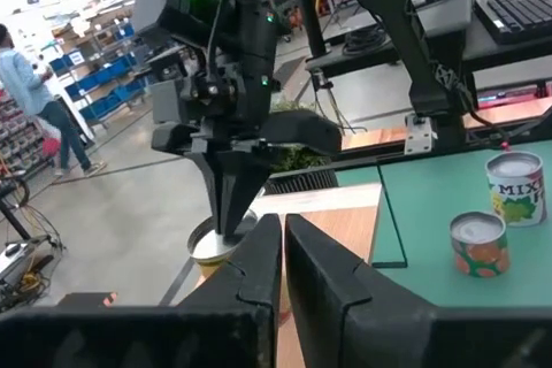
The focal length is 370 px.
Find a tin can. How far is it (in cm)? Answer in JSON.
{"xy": [512, 167], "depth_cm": 50.0}
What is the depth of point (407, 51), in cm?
58.2
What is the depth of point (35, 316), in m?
0.035
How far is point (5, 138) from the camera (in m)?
4.671
